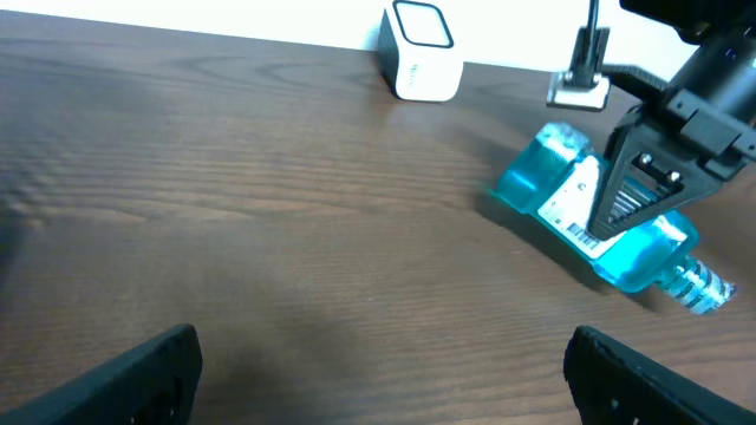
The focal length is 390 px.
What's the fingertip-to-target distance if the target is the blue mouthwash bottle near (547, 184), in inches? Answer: ~9.3 inches
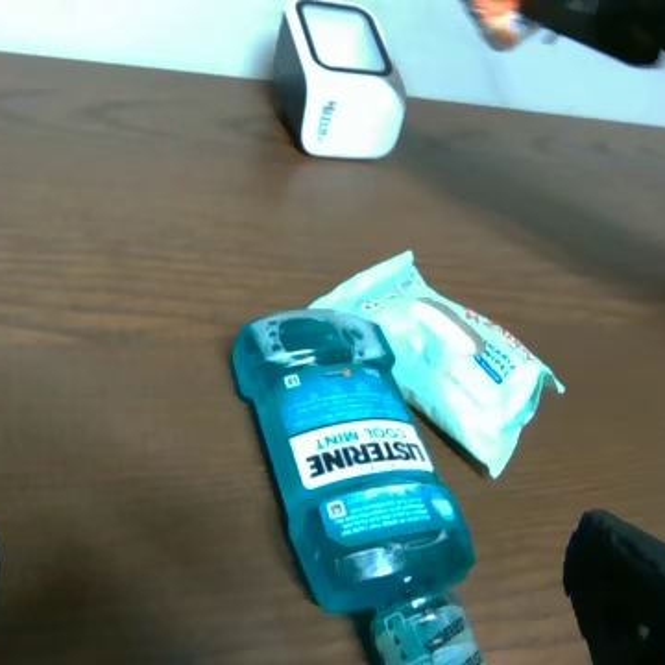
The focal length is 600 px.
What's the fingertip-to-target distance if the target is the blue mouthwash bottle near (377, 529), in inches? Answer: ~5.0 inches
